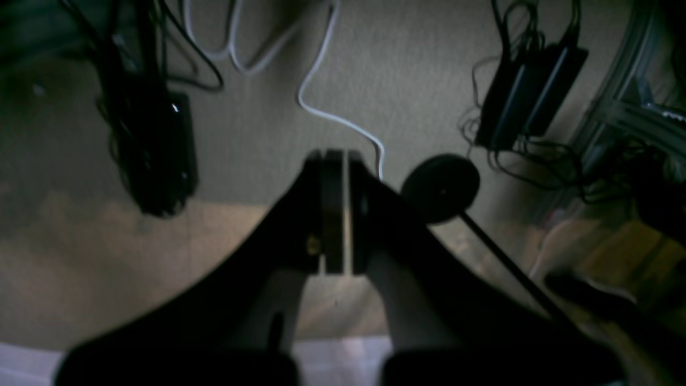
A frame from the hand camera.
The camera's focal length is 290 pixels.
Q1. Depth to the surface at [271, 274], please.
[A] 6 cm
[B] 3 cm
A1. [A]

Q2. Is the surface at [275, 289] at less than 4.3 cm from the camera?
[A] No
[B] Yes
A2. [A]

